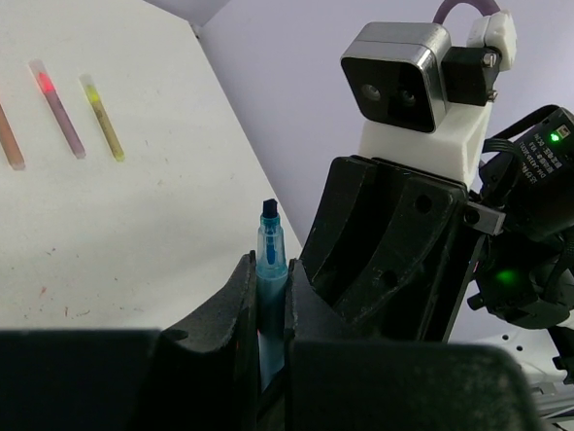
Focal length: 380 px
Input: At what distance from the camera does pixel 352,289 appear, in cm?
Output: 16 centimeters
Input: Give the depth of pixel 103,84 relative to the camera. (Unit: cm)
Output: 51 centimeters
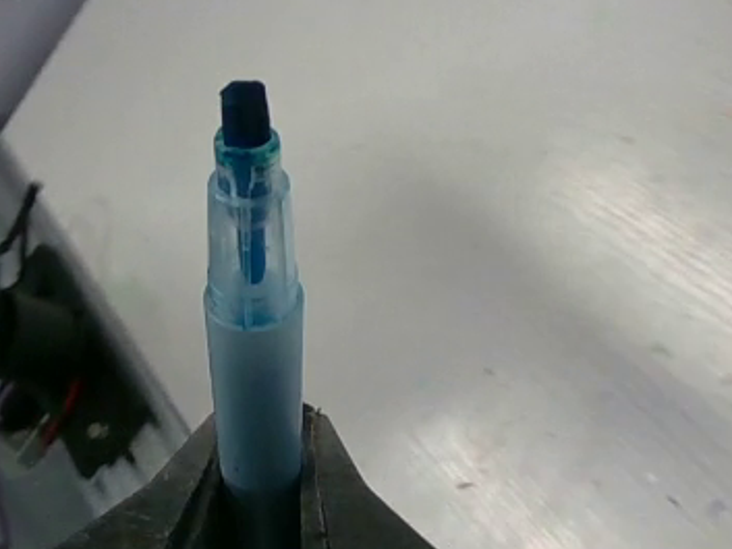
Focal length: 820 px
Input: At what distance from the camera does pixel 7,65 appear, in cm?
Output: 74 centimeters
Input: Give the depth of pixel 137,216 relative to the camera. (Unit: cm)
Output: 58 centimeters
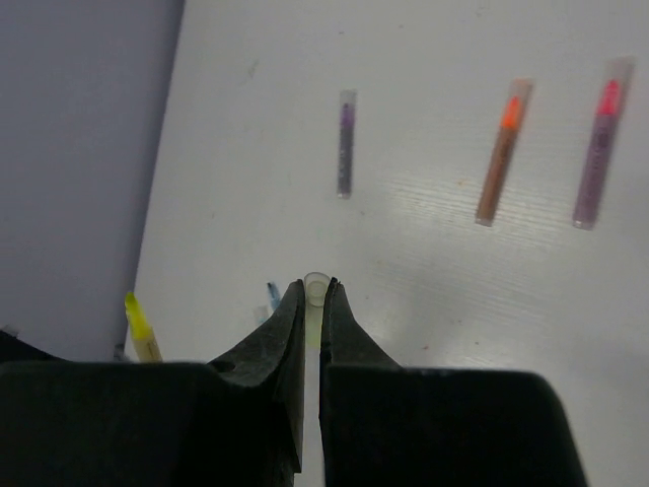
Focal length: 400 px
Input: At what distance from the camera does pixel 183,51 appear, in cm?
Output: 71 centimeters
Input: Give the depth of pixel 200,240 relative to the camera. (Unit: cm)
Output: 62 centimeters
